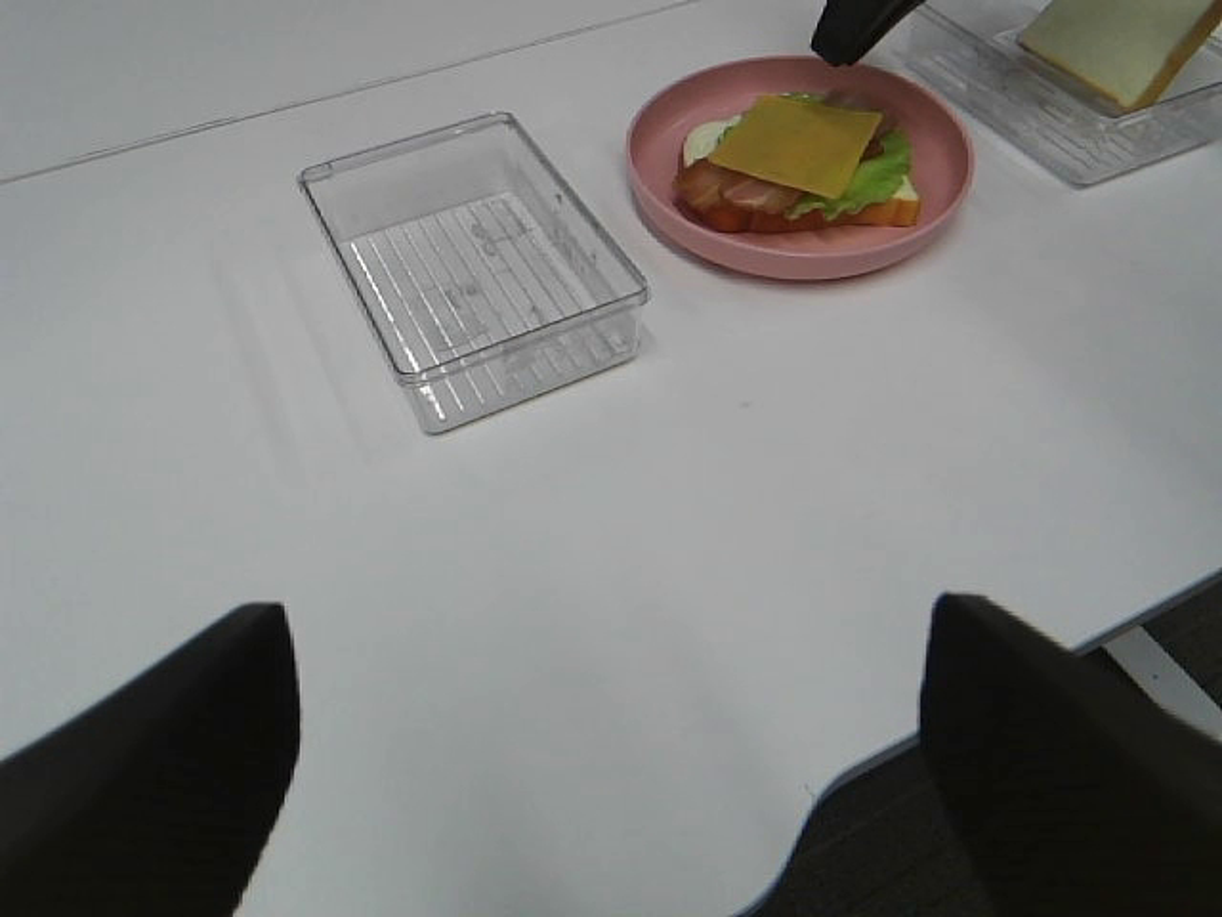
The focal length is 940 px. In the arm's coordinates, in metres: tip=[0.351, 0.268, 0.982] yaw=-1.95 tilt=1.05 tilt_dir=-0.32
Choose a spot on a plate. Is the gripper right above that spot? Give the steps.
Plate: pixel (829, 253)
Going straight down, the gripper lands: below the image
Gap right in the image ≈ 0.103 m
Gap up in the image ≈ 0.345 m
Image right, in the arm's axes = (cos(yaw), sin(yaw)) = (cos(-1.95), sin(-1.95)) = (-0.370, -0.929)
Image up, in the arm's axes = (-sin(yaw), cos(yaw)) = (0.929, -0.370)
Move = gap right × image right + gap up × image up = 0.103 × (-0.370, -0.929) + 0.345 × (0.929, -0.370) = (0.282, -0.223) m
Goal = tip + move = (0.351, 0.268) + (0.282, -0.223) = (0.633, 0.045) m
Distance to move = √(0.282² + (-0.223)²) = 0.360 m
Lined up (within 0.02 m)? 0.360 ≥ 0.02, so no
